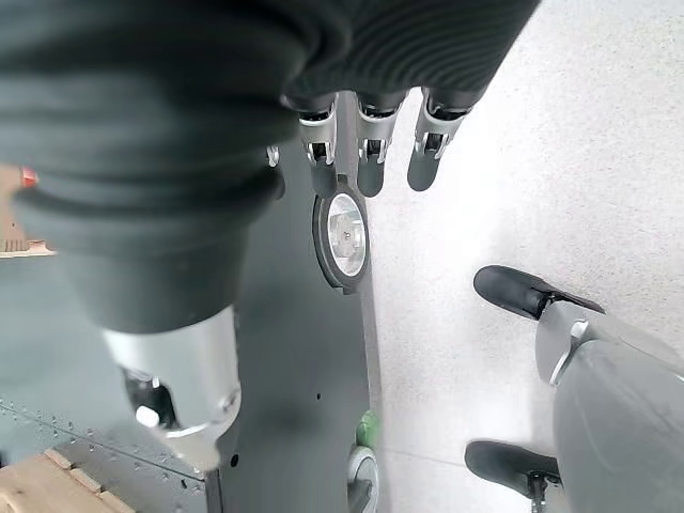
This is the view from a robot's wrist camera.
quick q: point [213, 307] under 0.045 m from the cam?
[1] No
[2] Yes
[1]
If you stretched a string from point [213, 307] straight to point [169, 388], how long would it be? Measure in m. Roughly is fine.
0.02 m
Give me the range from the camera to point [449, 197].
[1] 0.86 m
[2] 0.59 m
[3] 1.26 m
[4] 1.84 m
[2]
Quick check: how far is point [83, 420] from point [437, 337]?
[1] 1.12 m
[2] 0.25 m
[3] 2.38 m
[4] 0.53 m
[4]
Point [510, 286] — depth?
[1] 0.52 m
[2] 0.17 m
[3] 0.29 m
[1]
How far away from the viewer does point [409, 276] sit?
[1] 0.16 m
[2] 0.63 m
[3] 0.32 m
[2]
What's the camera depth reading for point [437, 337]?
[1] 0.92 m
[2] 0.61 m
[2]
